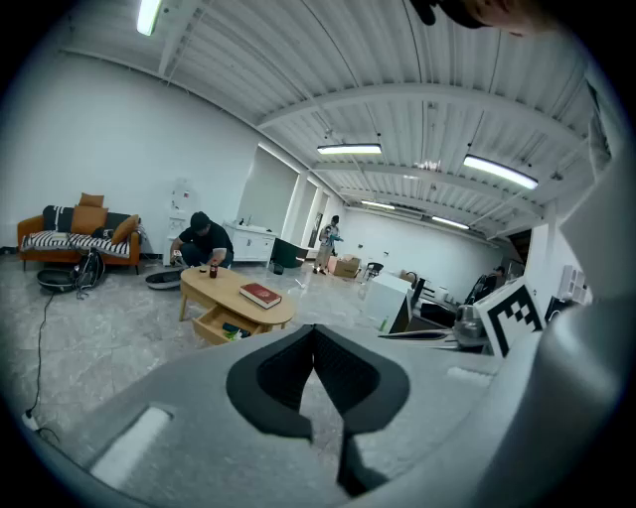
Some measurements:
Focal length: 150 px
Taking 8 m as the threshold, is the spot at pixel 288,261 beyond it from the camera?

No.

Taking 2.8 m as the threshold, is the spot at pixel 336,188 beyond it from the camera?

Yes.

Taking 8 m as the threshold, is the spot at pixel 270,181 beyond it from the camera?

No.

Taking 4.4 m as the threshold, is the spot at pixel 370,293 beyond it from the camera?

No.

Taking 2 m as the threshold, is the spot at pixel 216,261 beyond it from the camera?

No.

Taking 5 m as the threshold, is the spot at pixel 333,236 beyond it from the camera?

No.

